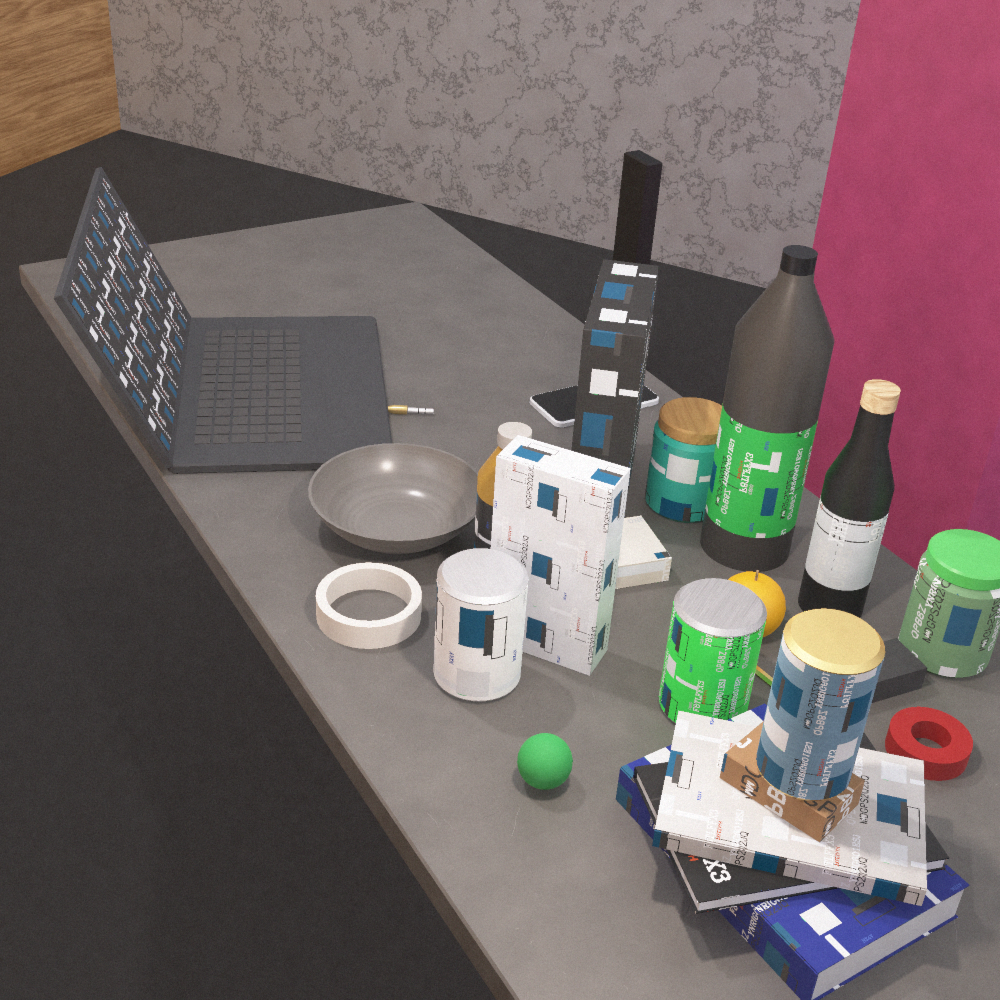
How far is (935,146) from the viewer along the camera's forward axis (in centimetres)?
228.3

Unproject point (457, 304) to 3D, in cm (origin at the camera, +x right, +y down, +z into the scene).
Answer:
(-5.5, -25.5, 175.4)

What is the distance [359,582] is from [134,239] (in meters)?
0.573

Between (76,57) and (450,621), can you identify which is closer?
(450,621)

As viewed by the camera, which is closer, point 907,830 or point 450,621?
point 907,830

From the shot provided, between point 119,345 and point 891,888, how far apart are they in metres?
0.894

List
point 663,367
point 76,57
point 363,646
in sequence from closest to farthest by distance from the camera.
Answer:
1. point 363,646
2. point 663,367
3. point 76,57

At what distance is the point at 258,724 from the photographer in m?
2.250

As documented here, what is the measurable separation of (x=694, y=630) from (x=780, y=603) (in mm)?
166

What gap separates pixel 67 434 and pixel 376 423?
5.658 ft

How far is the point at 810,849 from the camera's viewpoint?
3.023 feet

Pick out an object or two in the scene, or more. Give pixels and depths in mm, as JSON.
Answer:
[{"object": "can", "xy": [712, 649], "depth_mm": 1049}]

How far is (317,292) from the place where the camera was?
176.1cm

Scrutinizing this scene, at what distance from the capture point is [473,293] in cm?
178.4

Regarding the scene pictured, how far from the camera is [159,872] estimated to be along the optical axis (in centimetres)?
198.0

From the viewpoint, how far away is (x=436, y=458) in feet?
4.474

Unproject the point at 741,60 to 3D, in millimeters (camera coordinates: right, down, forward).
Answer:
(640, -1164, 3564)

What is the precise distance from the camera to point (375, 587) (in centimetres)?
123.8
